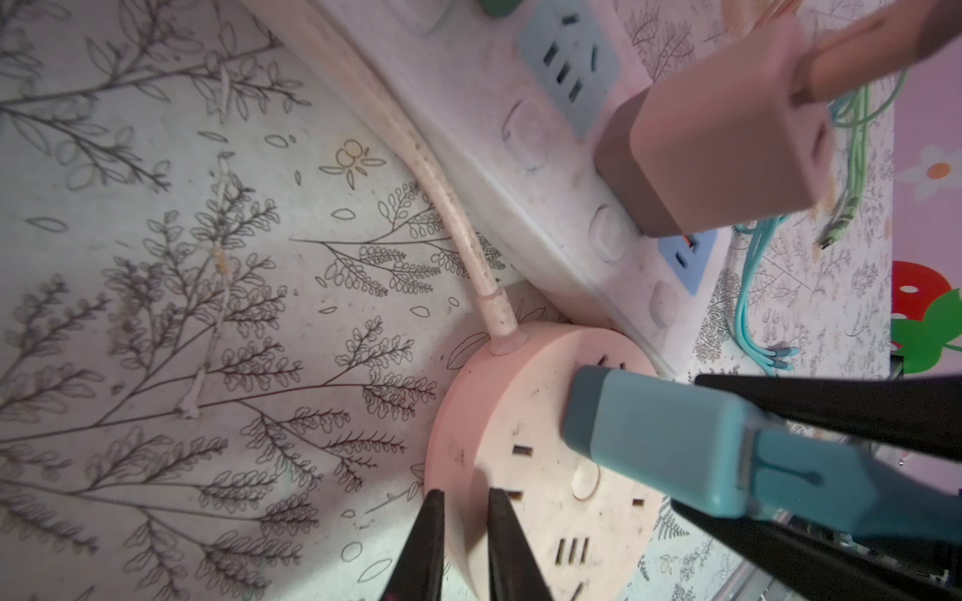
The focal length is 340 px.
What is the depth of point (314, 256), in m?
0.098
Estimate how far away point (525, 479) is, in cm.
10.3
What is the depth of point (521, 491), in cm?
10.3
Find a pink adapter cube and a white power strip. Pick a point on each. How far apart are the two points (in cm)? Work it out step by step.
Pink adapter cube: pixel (713, 155), depth ≈ 8.6 cm
White power strip: pixel (456, 61), depth ≈ 8.4 cm
Gap across the image ≈ 6.9 cm
Depth gap = 8.6 − 8.4 = 0.2 cm
Total distance = √(gap across the image² + depth gap²) = √(6.9² + 0.2²) = 6.9 cm
